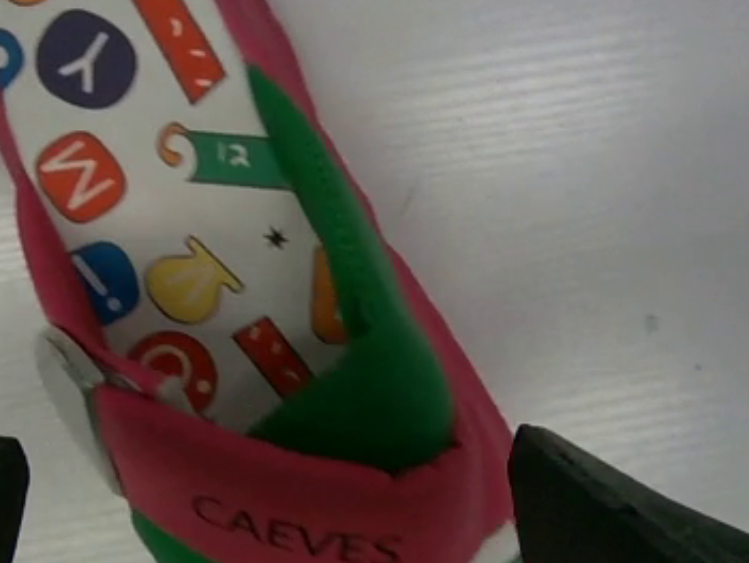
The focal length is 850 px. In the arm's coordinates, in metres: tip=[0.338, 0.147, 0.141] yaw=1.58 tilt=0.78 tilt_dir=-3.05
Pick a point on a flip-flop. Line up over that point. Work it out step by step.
Flip-flop: pixel (302, 437)
Where the gripper would land: (283, 416)
Gap right in the picture ~ 0.004 m
Gap up in the picture ~ -0.005 m
Picture right, in the arm's axes = (cos(yaw), sin(yaw)) = (cos(1.58), sin(1.58)) = (-0.009, 1.000)
Picture up, in the arm's axes = (-sin(yaw), cos(yaw)) = (-1.000, -0.009)
Move = gap right * picture right + gap up * picture up = 0.004 * (-0.009, 1.000) + (-0.005) * (-1.000, -0.009) = (0.005, 0.004) m
Goal = tip + move = (0.338, 0.147) + (0.005, 0.004) = (0.343, 0.151) m
Length of the move = sqrt(0.005**2 + 0.004**2) = 0.006 m
Lined up before the move (within 0.02 m)? 0.006 < 0.02, so yes
